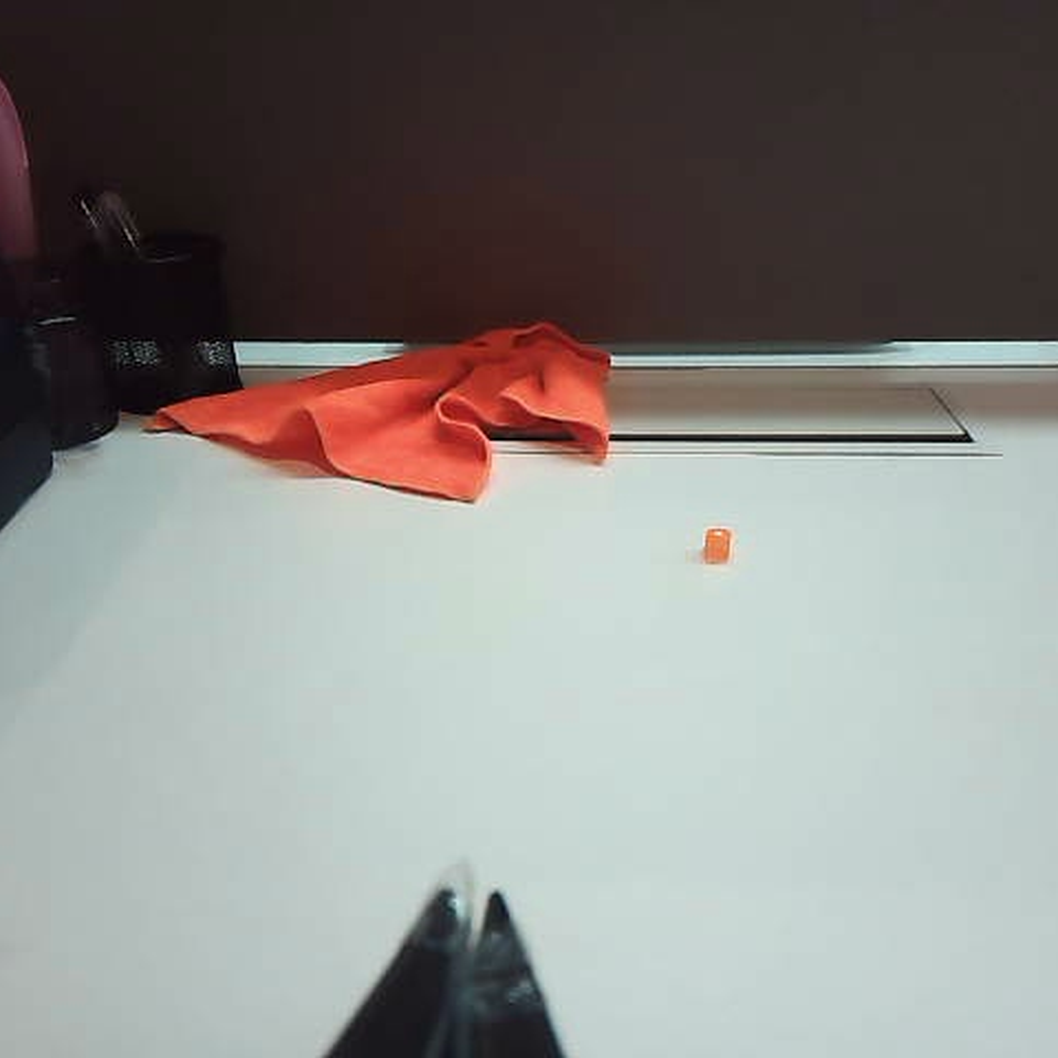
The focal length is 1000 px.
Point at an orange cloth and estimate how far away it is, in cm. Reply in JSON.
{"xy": [400, 419], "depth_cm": 59.4}
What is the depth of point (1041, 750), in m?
0.351
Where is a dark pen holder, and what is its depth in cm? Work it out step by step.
Position in the image: (155, 303)
Endpoints: (145, 238), (178, 400)
Size in pixels = sqrt((178 - 145)^2 + (400 - 238)^2) = 165 px
Physical size ≈ 11.2 cm
Distance from the camera = focal length * physical size / size in pixels = 1000 * 11.2 / 165 = 67.9 cm
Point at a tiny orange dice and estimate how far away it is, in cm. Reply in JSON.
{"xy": [717, 538], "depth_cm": 46.8}
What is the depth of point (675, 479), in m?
0.551
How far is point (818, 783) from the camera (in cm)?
33.8
